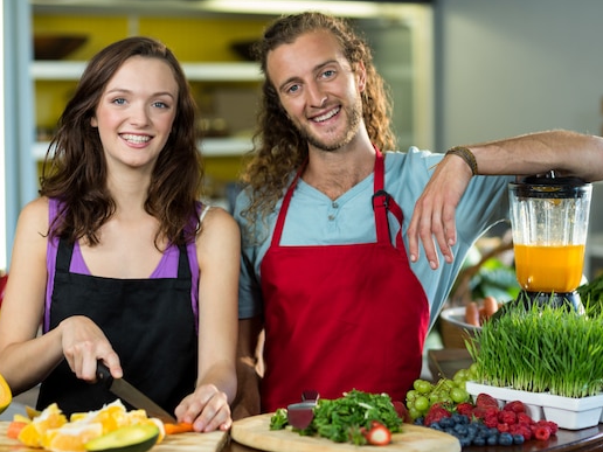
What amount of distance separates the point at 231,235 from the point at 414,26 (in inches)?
158

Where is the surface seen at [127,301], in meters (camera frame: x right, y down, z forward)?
(-0.39, 0.17, 2.47)

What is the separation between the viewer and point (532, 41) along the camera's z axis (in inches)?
232

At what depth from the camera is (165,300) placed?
2483 mm

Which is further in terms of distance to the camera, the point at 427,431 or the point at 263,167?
the point at 263,167

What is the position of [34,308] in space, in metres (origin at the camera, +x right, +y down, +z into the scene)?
(-0.60, 0.19, 2.44)

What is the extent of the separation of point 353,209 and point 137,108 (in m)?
0.59

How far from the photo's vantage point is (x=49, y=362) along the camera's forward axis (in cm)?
226

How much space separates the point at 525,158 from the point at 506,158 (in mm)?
44

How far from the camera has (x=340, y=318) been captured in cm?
260

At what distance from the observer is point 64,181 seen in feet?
8.52

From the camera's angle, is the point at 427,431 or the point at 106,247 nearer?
the point at 427,431

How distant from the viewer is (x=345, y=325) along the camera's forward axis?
260cm

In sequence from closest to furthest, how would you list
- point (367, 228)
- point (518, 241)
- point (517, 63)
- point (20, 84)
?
point (518, 241)
point (367, 228)
point (20, 84)
point (517, 63)

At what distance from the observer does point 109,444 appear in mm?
1725

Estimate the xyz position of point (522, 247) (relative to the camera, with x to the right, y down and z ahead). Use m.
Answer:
(0.45, 0.04, 2.24)

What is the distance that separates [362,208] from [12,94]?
2790 mm

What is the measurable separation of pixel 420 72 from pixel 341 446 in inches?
189

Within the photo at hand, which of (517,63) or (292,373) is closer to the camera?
(292,373)

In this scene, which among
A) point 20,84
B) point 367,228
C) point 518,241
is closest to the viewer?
point 518,241

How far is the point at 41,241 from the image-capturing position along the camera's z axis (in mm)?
2490

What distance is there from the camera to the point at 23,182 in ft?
16.4

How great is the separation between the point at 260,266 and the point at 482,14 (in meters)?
3.84
